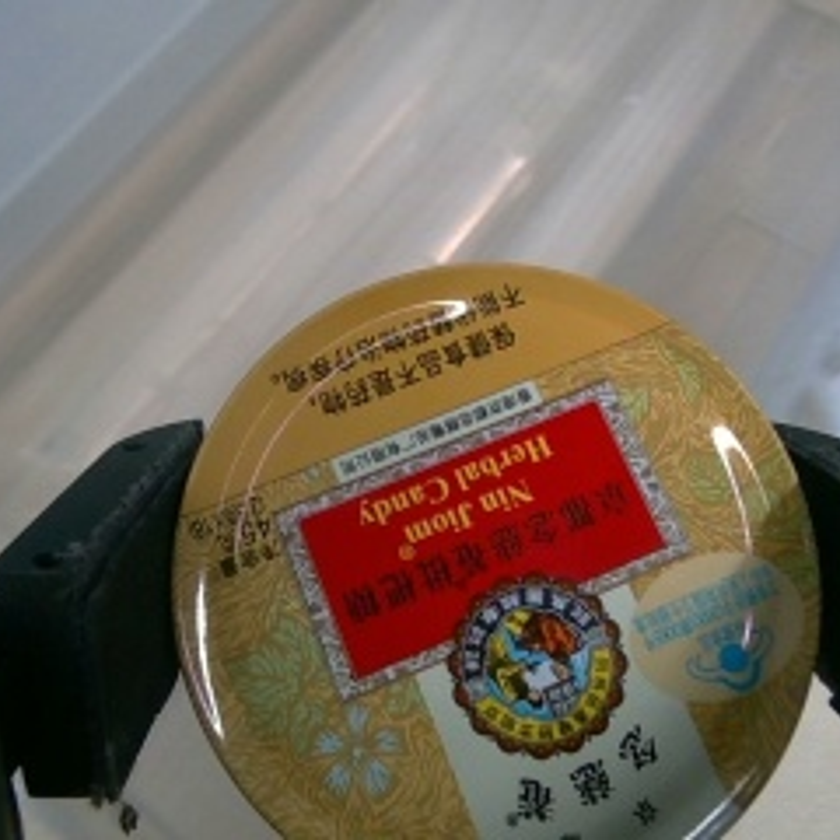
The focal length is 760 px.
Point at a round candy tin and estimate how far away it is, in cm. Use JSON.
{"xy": [498, 593], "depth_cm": 7.7}
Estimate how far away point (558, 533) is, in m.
0.078
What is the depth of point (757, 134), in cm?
25.7
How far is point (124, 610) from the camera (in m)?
0.072
